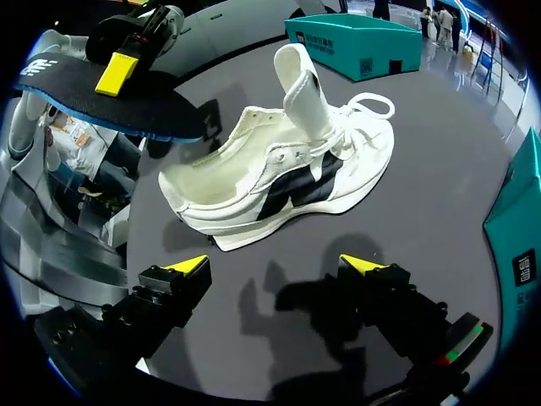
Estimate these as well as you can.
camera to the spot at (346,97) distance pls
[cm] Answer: 30.9 cm
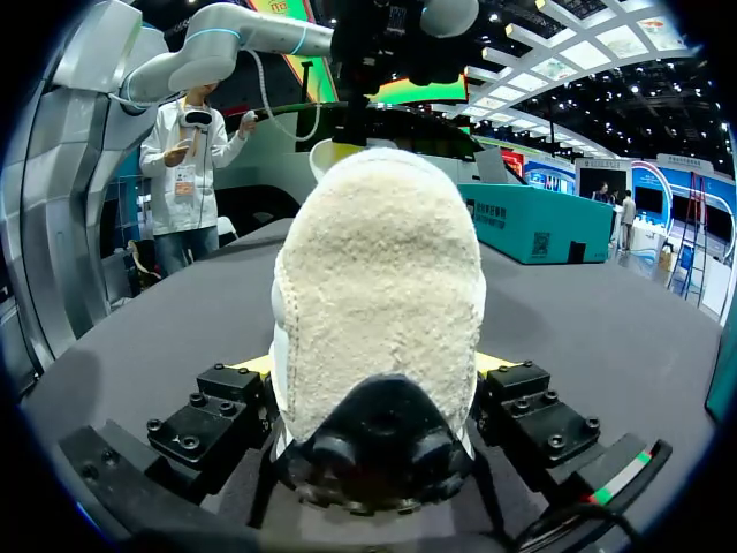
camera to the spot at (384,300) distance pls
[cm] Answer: 6.2 cm
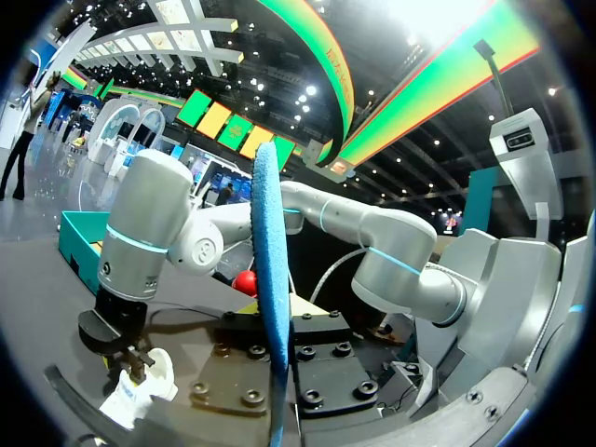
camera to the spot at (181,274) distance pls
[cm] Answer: 80.6 cm
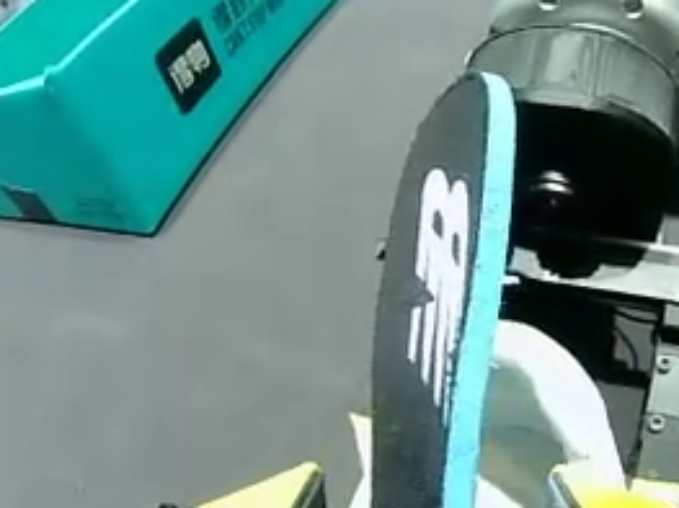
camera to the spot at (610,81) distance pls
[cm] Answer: 11.8 cm
